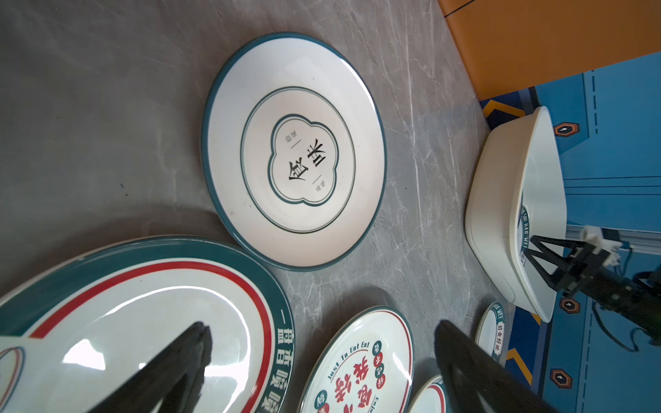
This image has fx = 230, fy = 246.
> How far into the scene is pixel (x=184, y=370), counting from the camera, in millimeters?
Close to 74 mm.
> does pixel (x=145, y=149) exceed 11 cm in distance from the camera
yep
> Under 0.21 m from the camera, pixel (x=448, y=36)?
nope
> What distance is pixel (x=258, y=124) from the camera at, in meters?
Looks like 0.203 m.
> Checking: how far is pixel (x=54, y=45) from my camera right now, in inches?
About 5.2 in.
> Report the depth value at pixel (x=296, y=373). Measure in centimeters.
The depth is 24.0 cm.
